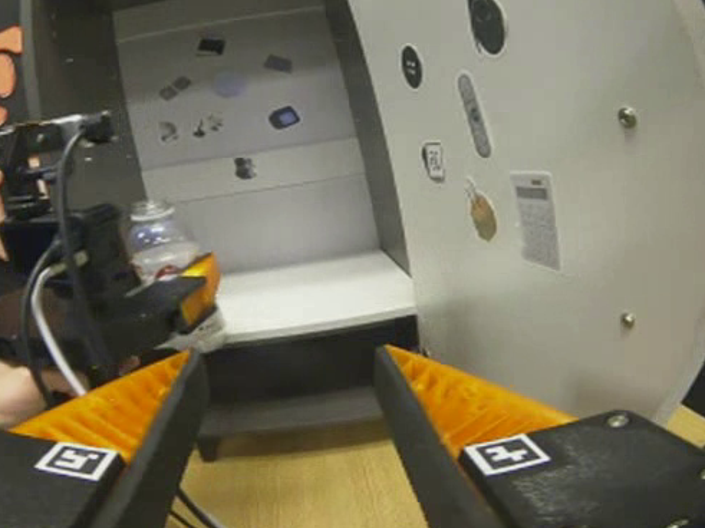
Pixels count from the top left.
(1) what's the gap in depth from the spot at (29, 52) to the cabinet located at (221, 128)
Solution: Roughly 38.7 centimetres.
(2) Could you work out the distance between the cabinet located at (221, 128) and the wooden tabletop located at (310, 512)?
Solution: Roughly 69.3 centimetres.
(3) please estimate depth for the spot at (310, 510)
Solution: Roughly 53.5 centimetres.
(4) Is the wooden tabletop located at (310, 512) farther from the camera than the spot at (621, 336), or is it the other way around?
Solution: The wooden tabletop located at (310, 512).
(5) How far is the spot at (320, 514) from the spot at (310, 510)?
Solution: Roughly 1.7 centimetres.
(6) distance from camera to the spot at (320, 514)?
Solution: Roughly 52.5 centimetres.
